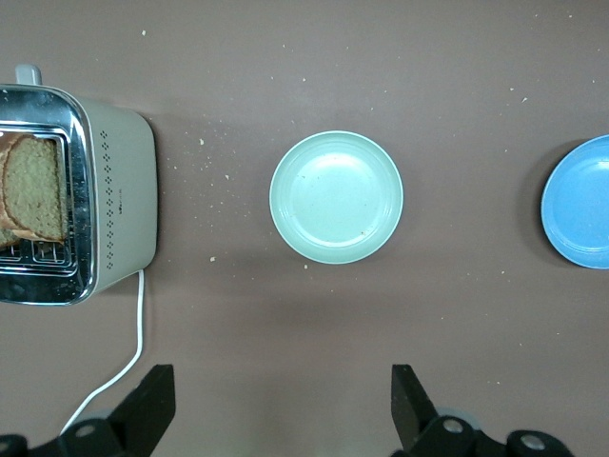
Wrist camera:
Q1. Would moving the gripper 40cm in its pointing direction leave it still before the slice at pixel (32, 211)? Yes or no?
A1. no

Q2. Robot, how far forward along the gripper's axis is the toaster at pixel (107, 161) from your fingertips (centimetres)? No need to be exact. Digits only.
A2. 28

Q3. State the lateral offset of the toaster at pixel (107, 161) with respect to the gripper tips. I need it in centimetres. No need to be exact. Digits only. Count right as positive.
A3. -23

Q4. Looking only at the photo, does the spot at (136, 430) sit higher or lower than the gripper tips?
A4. lower

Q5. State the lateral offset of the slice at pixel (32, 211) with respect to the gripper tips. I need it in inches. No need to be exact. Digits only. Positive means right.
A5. -11

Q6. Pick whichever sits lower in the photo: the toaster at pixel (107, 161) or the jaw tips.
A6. the jaw tips

